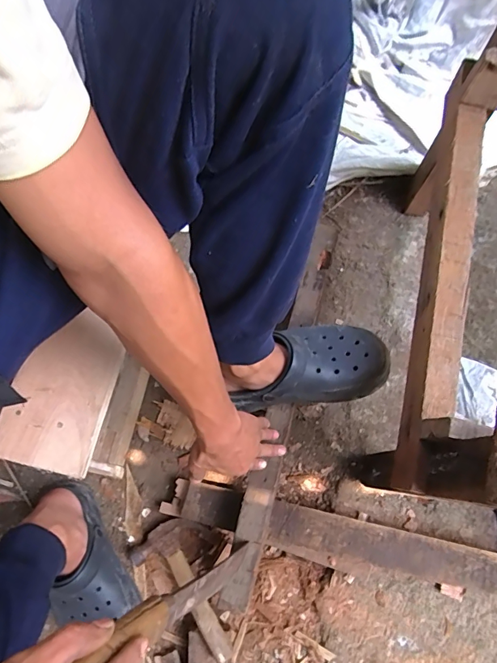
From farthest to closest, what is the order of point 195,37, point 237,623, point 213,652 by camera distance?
point 237,623, point 213,652, point 195,37

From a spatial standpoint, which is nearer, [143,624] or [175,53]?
[175,53]

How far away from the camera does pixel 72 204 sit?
250 mm

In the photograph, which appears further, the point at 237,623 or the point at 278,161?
the point at 237,623

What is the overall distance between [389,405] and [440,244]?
306mm

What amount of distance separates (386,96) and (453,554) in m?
0.85

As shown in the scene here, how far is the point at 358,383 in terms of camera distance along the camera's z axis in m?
0.57

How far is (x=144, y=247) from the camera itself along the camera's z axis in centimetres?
28.4

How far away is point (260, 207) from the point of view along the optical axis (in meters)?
0.32

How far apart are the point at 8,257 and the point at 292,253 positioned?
0.22 meters

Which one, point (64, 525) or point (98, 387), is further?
point (64, 525)

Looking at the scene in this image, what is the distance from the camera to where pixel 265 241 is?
34.9 centimetres

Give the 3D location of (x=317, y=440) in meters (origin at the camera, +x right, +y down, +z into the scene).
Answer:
(0.122, 0.196, 0.713)

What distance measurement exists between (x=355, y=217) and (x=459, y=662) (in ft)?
2.63

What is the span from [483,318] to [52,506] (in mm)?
795

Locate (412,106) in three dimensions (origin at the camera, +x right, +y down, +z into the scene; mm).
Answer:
(322, -428, 878)

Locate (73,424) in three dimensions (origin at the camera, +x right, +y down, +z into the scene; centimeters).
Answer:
(-20.1, 11.0, 47.6)

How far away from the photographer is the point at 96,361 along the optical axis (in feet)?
1.66

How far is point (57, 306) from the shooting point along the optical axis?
358 millimetres

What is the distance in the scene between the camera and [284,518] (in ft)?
1.99

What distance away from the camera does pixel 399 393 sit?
0.73 m

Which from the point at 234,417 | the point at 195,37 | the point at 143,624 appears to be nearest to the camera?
the point at 195,37

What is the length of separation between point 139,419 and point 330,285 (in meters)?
0.43
